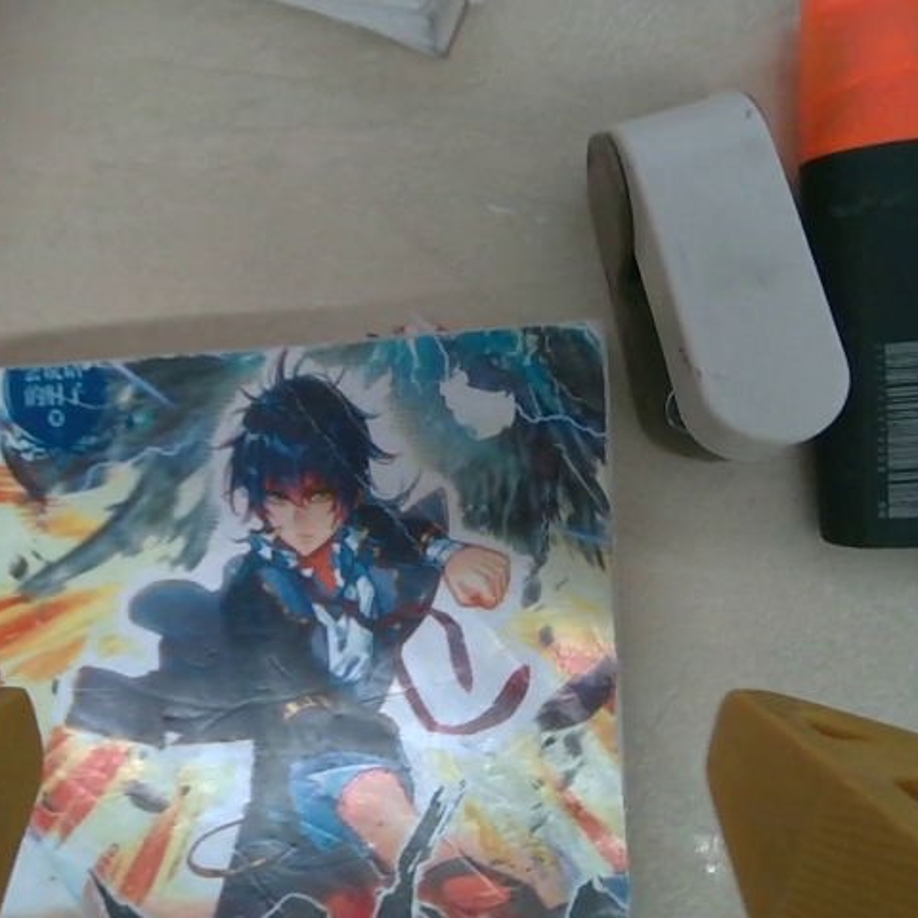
**Question:** Please estimate how far the cartoon book located at (x=297, y=632) lies ahead of the gripper tips along its pointing axis. Use inches. A rough figure will do.
**Answer:** 2 in forward.

**Question:** how far away is the black-and-orange marker located at (x=890, y=287) from the camera in this shot
Use inches. A rough figure will do.
**Answer:** It's about 5 in away.

**Question:** In the wrist view, how should the gripper be shifted to sit in line with the black-and-orange marker located at (x=890, y=287)? Use inches. A rough figure will do.
**Answer:** Needs 4 in to the right and 2 in up to point at the black-and-orange marker located at (x=890, y=287).

